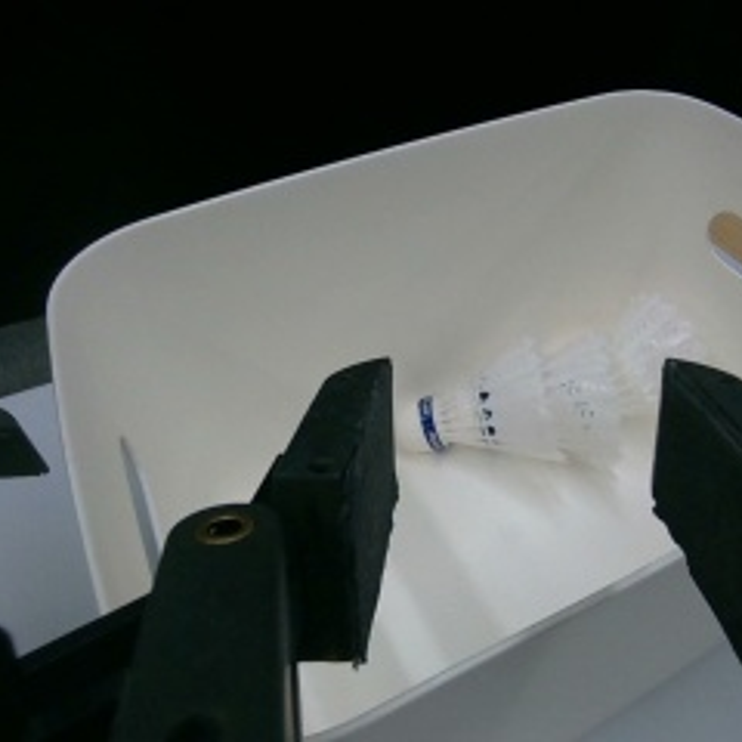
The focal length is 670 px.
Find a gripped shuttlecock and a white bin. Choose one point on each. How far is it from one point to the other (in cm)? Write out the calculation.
Gripped shuttlecock: pixel (545, 406), depth ≈ 30.3 cm
White bin: pixel (477, 239), depth ≈ 29.9 cm
Gap in the image plane ≈ 8.0 cm
Depth gap = 30.3 - 29.9 = 0.4 cm
Straight-line distance = √(gap in the image plane² + depth gap²) = √(8.0² + 0.4²) = 8.0 cm
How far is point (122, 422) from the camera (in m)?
0.217
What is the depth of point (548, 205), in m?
0.307
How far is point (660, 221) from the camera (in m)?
0.320
